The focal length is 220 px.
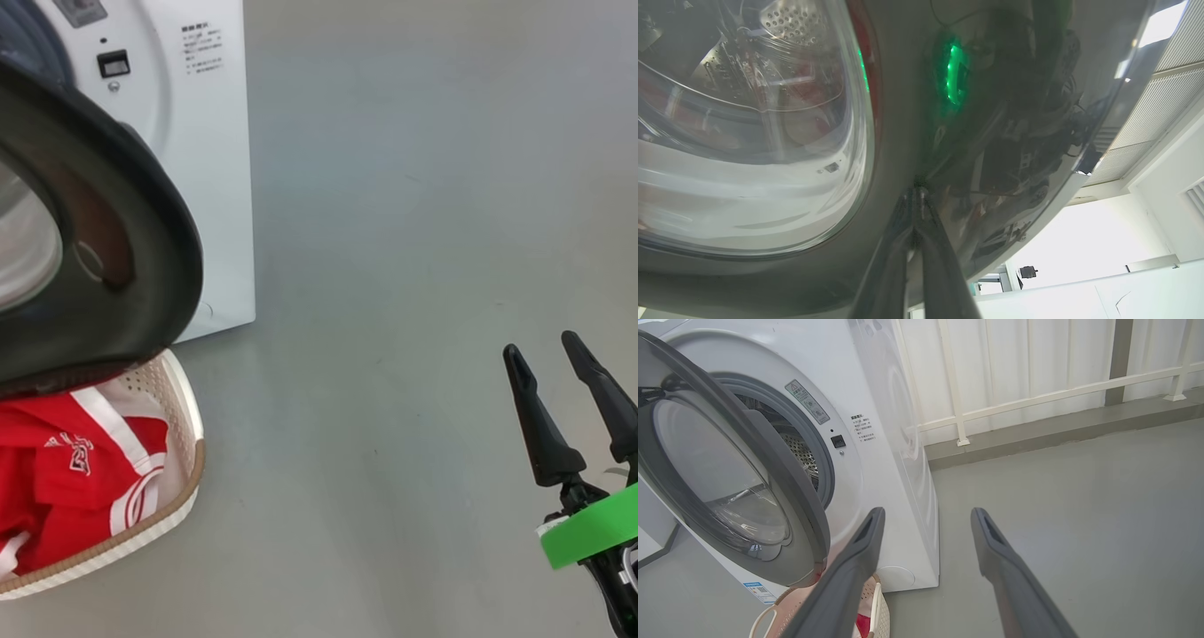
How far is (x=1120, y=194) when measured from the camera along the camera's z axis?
1802mm

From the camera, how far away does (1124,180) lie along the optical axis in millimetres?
1863

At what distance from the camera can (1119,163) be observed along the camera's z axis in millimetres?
1743

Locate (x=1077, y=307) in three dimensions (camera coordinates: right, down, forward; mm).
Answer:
(718, 705, 947)

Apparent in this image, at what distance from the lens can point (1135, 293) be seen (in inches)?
37.55

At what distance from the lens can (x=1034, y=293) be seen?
99.6cm

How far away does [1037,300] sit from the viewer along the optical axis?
980 mm

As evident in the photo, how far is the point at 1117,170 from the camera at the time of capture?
1812 mm

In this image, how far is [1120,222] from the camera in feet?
5.581

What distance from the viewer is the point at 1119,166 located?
1768mm
